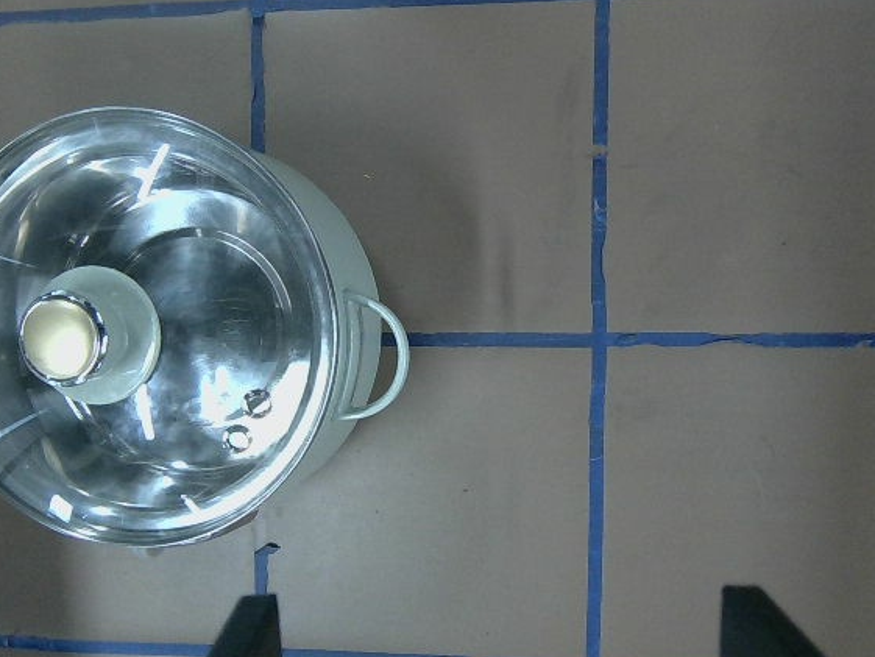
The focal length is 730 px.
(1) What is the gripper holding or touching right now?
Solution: Nothing
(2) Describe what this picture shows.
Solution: A pale pot with a clear lid sits on a brown surface marked with a grid of blue tape, with two dark gripper tips at the bottom edge.
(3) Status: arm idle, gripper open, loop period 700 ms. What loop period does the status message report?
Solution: 700 ms
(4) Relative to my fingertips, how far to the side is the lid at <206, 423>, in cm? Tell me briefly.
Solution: Estimate: 17.3cm to the left.
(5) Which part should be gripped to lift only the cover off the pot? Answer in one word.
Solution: Knob
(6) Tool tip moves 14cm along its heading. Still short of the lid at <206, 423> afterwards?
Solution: Yes.
